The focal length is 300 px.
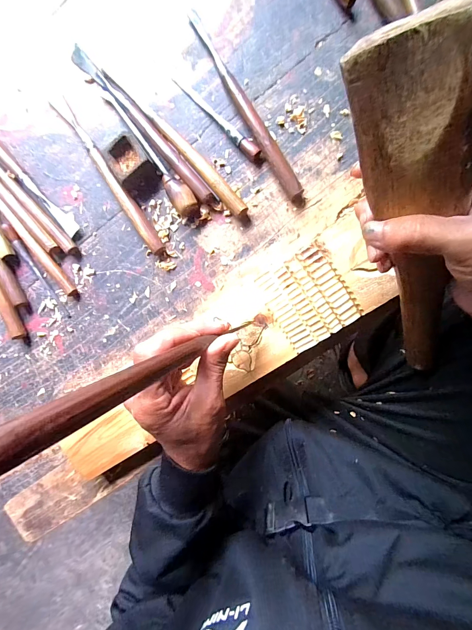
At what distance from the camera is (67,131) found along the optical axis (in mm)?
393

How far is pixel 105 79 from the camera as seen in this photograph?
1.248 ft

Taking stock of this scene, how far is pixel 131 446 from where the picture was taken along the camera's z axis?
0.371 m

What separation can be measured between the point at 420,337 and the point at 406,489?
196 mm

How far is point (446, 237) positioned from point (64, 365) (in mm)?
443

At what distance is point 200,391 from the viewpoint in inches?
9.72

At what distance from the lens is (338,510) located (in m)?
0.325

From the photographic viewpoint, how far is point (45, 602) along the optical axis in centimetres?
98.6

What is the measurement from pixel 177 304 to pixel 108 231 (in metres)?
0.135

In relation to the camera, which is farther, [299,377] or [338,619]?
[299,377]

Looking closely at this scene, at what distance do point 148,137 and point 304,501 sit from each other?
0.470 meters

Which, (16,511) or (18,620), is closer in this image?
(16,511)

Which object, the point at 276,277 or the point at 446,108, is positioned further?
the point at 276,277

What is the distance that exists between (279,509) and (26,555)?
1.152 meters

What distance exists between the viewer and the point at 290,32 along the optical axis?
1.174 feet

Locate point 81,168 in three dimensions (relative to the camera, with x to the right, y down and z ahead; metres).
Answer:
(-0.204, -0.192, 0.396)

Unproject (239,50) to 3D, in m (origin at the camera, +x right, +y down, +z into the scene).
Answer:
(0.004, -0.312, 0.363)

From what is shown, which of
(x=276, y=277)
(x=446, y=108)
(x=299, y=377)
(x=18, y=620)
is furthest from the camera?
(x=18, y=620)

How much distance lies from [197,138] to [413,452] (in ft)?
1.535

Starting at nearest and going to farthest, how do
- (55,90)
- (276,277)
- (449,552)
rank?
(449,552) → (276,277) → (55,90)

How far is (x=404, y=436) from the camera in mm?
372

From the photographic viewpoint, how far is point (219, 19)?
366 millimetres

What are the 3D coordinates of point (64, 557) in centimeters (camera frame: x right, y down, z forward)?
(-58.2, 82.0, 97.5)
